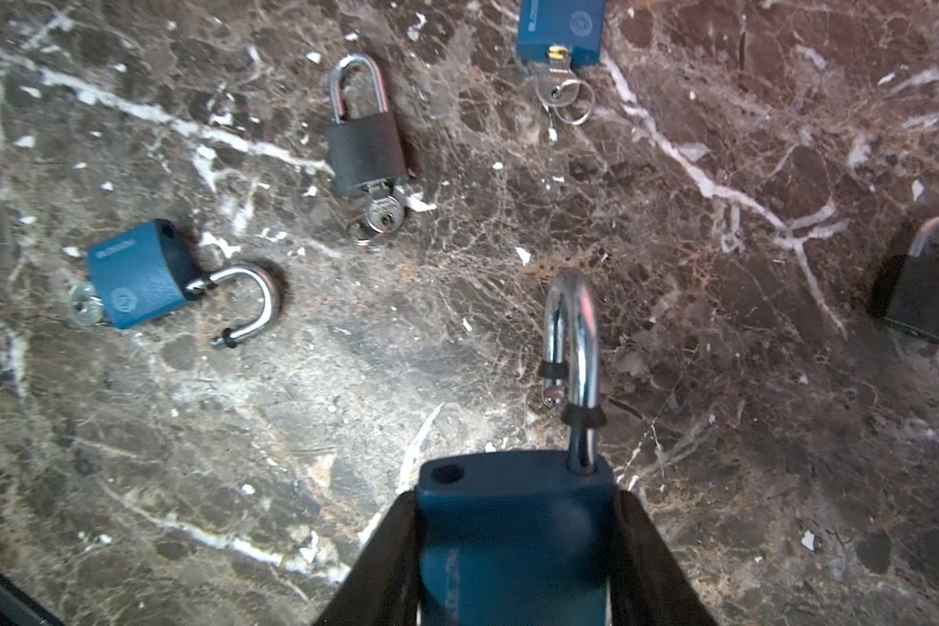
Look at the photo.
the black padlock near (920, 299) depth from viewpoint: 167 millimeters.
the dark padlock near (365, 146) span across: 30 millimeters.
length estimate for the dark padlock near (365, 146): 62 millimeters.
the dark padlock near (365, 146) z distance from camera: 172 millimeters.
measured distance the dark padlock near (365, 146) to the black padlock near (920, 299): 247 millimeters.
